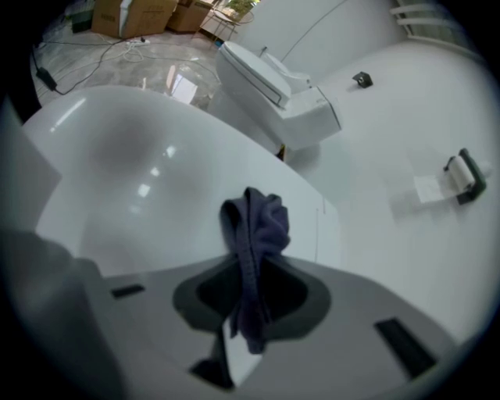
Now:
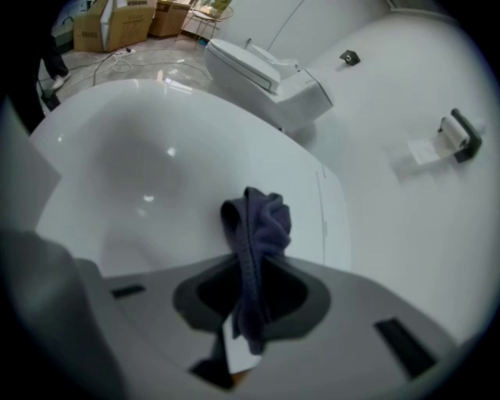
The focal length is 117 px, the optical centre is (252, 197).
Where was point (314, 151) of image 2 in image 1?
[315, 174]
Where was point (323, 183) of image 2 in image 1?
[321, 221]
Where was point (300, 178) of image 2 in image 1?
[298, 220]
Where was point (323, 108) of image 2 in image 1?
[331, 130]
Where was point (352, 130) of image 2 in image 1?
[357, 156]
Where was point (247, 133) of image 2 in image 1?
[244, 170]
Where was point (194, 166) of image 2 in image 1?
[170, 223]
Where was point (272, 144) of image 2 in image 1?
[272, 182]
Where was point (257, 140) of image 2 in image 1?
[255, 178]
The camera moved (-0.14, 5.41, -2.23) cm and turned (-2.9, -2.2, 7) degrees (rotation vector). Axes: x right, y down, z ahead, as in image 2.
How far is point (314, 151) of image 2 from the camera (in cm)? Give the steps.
In image 1: (315, 174)
Lens distortion: too large to triangulate
Depth by eye ≈ 65.0 cm
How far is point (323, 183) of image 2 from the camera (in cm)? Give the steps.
In image 1: (321, 221)
Lens distortion: too large to triangulate
Depth by eye ≈ 25.9 cm
